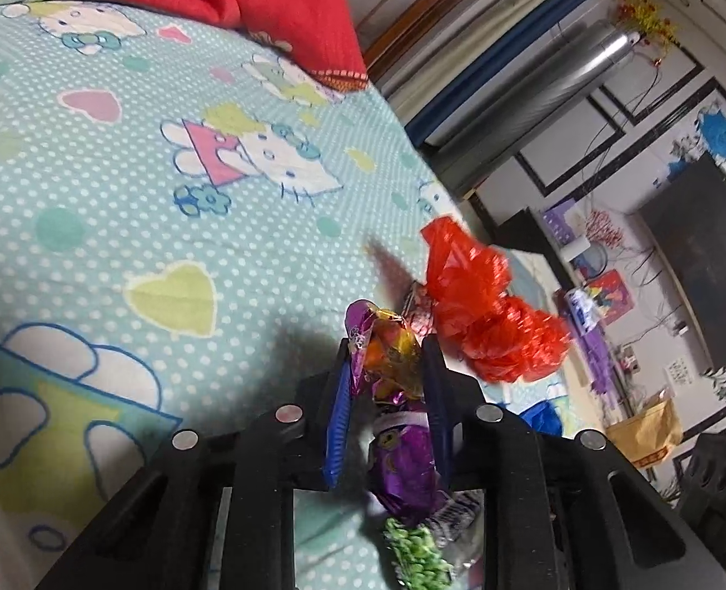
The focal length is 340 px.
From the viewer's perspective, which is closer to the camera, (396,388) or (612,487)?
(612,487)

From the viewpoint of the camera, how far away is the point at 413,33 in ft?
5.111

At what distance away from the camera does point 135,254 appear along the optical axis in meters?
0.108

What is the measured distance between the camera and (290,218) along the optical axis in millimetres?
181

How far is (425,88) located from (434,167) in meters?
0.687

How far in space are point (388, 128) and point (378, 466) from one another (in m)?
0.355

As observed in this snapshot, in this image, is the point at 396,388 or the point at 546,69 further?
the point at 546,69

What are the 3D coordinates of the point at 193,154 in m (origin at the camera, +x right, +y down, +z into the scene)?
(-0.090, -0.071, 0.152)

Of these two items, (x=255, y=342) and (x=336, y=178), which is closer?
(x=255, y=342)

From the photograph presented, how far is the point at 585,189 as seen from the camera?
1.949 m

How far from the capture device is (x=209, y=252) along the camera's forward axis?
135 mm

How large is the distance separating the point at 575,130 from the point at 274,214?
8.499ft

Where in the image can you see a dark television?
[714, 260]

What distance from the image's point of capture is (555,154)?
2.039m

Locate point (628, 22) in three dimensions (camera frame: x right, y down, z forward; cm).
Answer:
(188.4, -192.5, 126.9)

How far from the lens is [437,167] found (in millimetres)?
2276

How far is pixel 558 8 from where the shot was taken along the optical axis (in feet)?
3.983

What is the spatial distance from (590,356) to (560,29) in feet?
7.124
